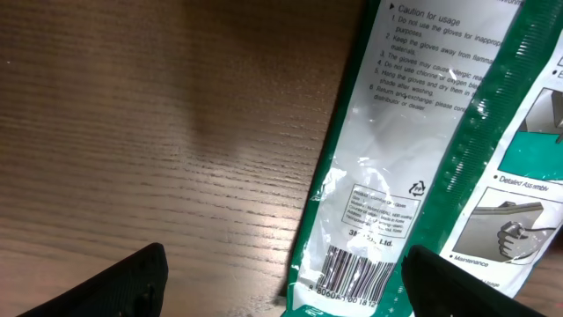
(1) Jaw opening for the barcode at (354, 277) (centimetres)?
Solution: 3.5 centimetres
